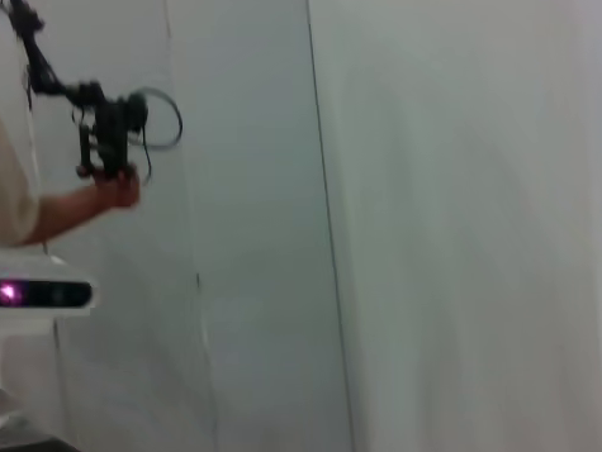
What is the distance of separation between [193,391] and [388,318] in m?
0.51

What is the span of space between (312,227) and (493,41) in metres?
0.78

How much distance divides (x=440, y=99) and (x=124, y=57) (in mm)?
781

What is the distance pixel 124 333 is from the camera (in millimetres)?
1693

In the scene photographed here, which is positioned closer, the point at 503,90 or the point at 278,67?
the point at 503,90

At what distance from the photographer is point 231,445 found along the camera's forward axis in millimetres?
1721

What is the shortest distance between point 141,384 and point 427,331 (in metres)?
0.70

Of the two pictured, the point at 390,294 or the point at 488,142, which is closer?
the point at 488,142

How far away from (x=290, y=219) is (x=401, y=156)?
1.483 ft

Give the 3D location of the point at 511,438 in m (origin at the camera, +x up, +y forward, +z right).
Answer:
(-0.320, 1.149, 0.316)

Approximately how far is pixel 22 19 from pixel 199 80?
587mm

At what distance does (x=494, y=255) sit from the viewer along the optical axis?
3.598ft

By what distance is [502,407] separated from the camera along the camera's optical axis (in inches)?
45.53

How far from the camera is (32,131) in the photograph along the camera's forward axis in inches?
60.59

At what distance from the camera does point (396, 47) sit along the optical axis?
4.204 feet

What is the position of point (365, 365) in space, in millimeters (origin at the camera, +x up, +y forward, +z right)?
(-298, 1631, 138)

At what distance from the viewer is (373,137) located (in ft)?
4.65

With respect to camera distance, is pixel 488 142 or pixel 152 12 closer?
pixel 488 142

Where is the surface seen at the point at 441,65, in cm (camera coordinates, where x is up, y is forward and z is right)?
(24.0, 115.5, 20.9)

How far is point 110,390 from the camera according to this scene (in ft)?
5.55

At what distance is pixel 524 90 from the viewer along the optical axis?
38.53 inches
